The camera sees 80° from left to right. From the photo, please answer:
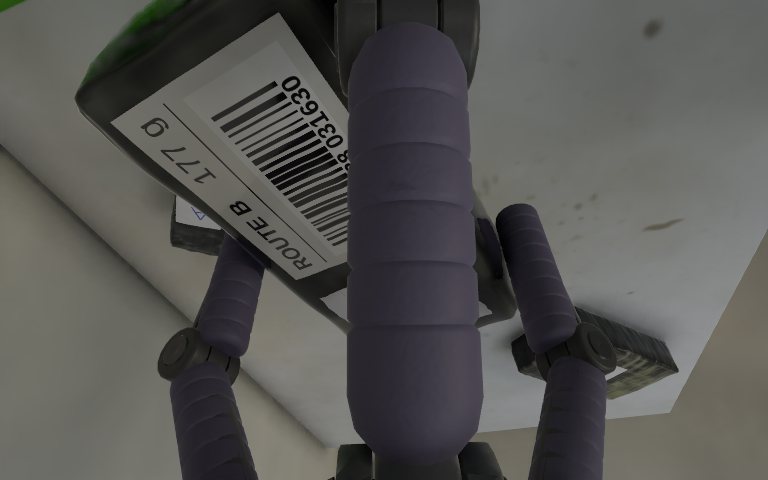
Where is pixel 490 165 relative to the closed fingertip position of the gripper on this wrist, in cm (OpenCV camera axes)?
(8.4, -3.9, 23.7)

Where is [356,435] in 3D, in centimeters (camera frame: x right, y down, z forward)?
(-4.9, 34.8, 81.7)

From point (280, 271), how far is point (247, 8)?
0.231 ft

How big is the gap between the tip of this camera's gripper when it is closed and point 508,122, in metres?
0.235

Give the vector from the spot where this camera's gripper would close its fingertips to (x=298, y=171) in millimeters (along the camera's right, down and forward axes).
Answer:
(-20, 6, -29)

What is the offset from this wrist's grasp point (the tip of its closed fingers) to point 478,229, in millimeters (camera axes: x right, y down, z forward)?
(25, 18, -4)

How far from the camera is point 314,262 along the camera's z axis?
124mm

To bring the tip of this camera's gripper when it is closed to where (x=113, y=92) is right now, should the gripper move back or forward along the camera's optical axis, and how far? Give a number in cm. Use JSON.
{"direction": "back", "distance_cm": 4.1}

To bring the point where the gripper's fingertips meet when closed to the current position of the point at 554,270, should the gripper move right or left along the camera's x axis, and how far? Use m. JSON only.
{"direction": "right", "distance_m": 0.047}

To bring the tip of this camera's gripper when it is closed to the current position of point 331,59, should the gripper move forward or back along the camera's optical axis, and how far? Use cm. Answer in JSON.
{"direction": "back", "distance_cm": 4.6}

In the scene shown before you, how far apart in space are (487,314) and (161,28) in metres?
0.115

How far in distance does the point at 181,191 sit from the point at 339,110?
0.043 m

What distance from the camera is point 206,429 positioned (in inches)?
3.80

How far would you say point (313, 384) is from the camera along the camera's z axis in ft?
2.163

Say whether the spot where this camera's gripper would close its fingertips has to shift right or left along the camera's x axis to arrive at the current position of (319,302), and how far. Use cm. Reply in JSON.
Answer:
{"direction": "left", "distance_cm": 2.0}

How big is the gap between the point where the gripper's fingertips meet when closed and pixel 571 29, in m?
0.225

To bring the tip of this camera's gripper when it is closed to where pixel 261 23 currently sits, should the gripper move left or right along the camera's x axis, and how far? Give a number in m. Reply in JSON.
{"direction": "left", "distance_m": 0.022}

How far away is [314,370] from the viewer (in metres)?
0.627

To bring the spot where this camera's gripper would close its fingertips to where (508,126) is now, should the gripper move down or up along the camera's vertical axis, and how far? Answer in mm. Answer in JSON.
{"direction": "up", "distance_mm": 63}

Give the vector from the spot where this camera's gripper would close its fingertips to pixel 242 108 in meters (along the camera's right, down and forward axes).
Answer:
(-0.028, -0.005, -0.040)
